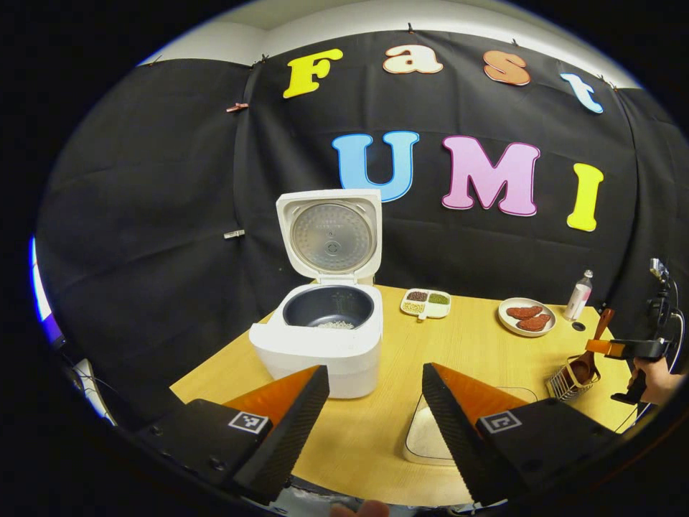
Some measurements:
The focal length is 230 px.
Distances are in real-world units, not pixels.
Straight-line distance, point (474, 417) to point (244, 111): 1316 millimetres.
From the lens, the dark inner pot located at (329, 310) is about 584 millimetres away.
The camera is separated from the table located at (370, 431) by 293 millimetres.
